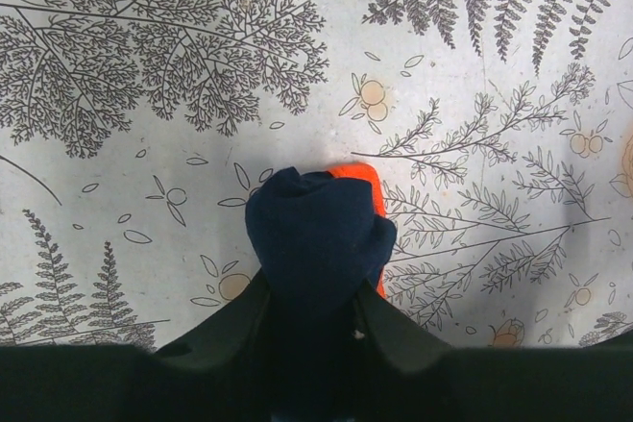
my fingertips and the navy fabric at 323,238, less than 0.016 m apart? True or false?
false
